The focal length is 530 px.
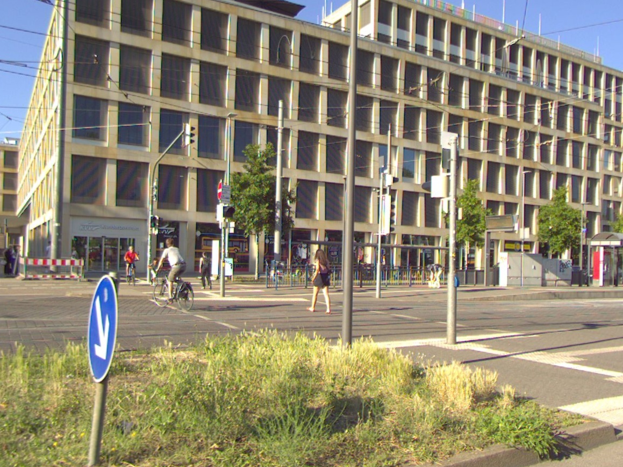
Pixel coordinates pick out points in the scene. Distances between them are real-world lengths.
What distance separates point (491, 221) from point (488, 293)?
7.14 metres

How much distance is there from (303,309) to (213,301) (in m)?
3.33

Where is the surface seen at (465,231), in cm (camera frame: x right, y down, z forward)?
(1169, -10, 4100)

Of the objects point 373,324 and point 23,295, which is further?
point 23,295

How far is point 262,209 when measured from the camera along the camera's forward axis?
1213 inches

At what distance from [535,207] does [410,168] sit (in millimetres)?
12167

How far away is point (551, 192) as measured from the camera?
49014 millimetres

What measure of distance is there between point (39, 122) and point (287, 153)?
23.4 m

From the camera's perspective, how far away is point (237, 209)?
31265mm

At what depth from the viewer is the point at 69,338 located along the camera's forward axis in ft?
28.3

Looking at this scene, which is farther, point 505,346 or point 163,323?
point 163,323

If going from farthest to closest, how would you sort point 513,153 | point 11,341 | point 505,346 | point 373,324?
point 513,153, point 373,324, point 505,346, point 11,341

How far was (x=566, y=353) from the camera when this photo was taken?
805cm

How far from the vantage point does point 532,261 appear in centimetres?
2857

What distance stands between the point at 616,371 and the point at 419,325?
5.13m

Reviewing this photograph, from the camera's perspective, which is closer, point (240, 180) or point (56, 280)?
point (56, 280)

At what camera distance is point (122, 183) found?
115 feet

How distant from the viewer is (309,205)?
140ft

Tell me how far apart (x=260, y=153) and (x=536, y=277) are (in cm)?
1715

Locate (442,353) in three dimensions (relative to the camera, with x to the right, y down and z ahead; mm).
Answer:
(1943, 1726, 7951)

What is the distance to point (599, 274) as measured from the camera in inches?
1221

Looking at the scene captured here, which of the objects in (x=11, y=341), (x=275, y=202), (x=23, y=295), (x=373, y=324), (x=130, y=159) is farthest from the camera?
(x=130, y=159)

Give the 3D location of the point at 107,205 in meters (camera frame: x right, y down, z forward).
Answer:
(-13.36, -1.75, 34.13)
